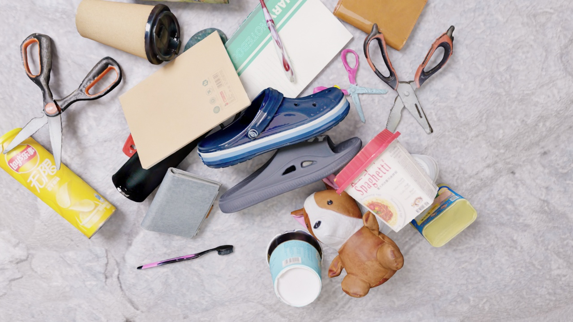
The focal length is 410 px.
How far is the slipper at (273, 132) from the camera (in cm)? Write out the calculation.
Edges: (197, 147), (345, 96)
True size parallel to the image plane ~ 25.0 cm
Size in the image = sqrt((345 - 197)**2 + (147 - 96)**2) = 157 px
Depth = focal length * true size / size in the image = 410 * 25.0 / 157 = 65.3 cm
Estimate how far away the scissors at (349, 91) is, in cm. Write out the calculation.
Edges: (340, 57), (387, 92)
True size parallel to the image plane ~ 10.1 cm
Size in the image = sqrt((387 - 340)**2 + (92 - 57)**2) = 59 px
Depth = focal length * true size / size in the image = 410 * 10.1 / 59 = 70.2 cm
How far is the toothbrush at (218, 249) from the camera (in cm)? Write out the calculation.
Edges: (138, 266), (233, 249)
True size parallel to the image plane ~ 18.2 cm
Size in the image = sqrt((233 - 138)**2 + (266 - 249)**2) = 97 px
Depth = focal length * true size / size in the image = 410 * 18.2 / 97 = 76.9 cm
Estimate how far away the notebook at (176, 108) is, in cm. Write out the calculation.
Edges: (130, 133), (234, 68)
True size parallel to the image plane ~ 19.7 cm
Size in the image = sqrt((234 - 130)**2 + (133 - 68)**2) = 123 px
Depth = focal length * true size / size in the image = 410 * 19.7 / 123 = 65.7 cm
